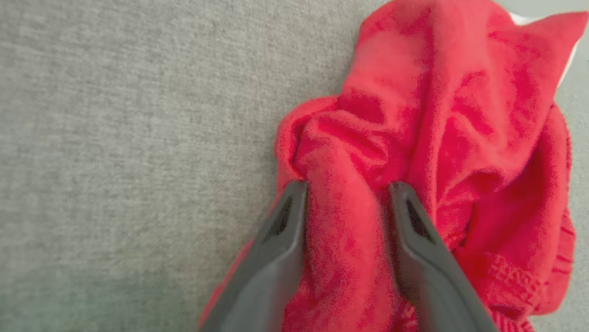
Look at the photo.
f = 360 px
Please compare the surface at (359, 327) and the surface at (460, 243) and say which is nearer to the camera.

surface at (359, 327)

From this vantage point, how far off is the surface at (220, 268)? Use meters.

0.099

The surface at (480, 178) closer than 0.26m to the lens? True or false?

True

Is the separation between the surface at (159, 310) and the camera under 0.21m? True or false?

True

From the camera, how far is the surface at (476, 106)? Use meters.

0.108

So how far away from us is the surface at (123, 63) in this picture? Use meters.

0.104

